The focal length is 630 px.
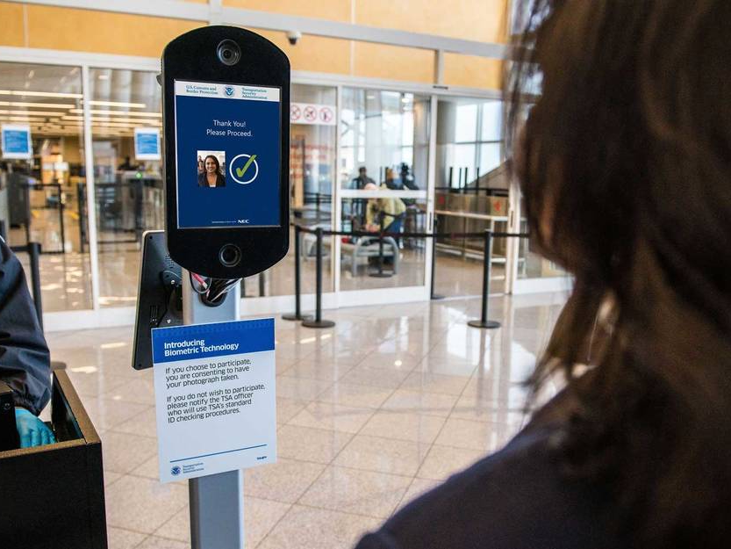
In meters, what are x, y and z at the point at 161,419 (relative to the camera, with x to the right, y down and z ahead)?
(-0.36, 0.26, 1.11)

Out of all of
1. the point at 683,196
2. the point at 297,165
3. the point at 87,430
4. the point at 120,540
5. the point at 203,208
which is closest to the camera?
the point at 683,196

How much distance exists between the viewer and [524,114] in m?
0.57

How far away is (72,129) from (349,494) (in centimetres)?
496

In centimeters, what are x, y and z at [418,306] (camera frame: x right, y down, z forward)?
(62, 37, 748)

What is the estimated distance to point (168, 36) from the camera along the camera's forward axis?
6.21m

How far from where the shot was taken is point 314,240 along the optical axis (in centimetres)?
805

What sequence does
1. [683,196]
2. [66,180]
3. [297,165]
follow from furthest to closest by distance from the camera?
[66,180] → [297,165] → [683,196]

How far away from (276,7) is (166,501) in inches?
214

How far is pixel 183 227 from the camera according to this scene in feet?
3.38

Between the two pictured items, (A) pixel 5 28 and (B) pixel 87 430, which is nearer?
(B) pixel 87 430

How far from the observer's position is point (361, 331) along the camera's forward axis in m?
6.15

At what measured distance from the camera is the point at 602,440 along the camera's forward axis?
491mm

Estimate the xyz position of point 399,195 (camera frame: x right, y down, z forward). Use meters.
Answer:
(0.41, -0.95, 7.59)

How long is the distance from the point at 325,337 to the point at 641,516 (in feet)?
17.9

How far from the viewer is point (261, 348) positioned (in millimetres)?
1191

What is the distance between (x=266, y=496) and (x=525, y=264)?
20.5 ft

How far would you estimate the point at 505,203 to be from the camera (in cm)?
885

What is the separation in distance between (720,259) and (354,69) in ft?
23.4

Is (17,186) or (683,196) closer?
(683,196)

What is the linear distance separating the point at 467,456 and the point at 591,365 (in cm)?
309

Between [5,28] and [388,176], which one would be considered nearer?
[5,28]

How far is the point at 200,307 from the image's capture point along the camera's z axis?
45.9 inches
